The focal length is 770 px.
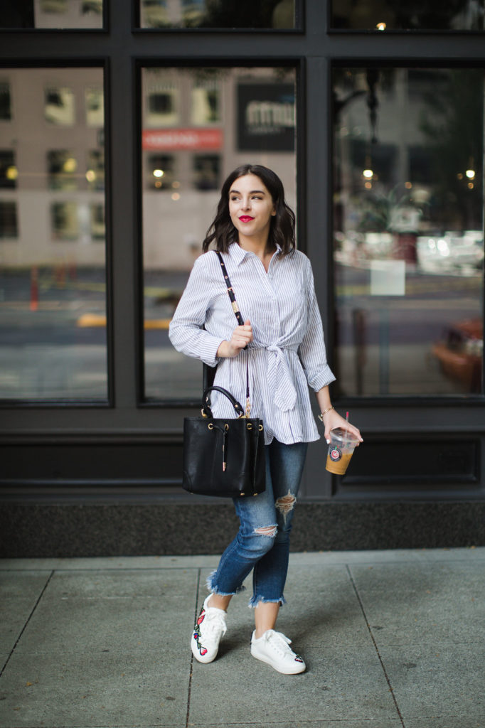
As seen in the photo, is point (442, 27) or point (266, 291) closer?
point (266, 291)

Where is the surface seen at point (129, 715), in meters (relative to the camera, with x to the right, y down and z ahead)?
(-0.43, 1.33, 2.91)

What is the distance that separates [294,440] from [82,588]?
171 cm

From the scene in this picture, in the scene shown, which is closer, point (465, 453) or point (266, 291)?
point (266, 291)

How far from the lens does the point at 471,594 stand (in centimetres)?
396

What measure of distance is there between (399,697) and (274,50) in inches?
133

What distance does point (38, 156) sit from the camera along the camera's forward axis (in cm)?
783

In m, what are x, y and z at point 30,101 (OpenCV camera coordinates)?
(-1.70, -2.11, 6.20)

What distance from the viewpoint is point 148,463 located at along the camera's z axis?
15.1ft

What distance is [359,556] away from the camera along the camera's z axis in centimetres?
448

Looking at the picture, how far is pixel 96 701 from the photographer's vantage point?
3.01 m

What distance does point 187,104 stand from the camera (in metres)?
9.32

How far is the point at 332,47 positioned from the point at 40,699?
3618 millimetres

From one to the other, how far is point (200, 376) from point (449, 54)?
9.54 ft

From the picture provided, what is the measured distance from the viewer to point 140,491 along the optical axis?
456cm

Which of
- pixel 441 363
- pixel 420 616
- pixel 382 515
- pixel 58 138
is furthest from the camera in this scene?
pixel 58 138

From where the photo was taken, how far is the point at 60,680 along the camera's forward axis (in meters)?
3.17

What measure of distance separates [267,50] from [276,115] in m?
4.66

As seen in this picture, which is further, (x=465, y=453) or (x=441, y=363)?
(x=441, y=363)

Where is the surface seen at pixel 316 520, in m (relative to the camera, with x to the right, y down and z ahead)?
(0.44, 0.92, 4.52)

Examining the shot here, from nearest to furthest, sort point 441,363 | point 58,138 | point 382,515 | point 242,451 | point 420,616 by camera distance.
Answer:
point 242,451, point 420,616, point 382,515, point 441,363, point 58,138

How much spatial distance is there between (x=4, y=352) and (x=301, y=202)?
258 cm

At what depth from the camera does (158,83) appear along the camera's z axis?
7.12m
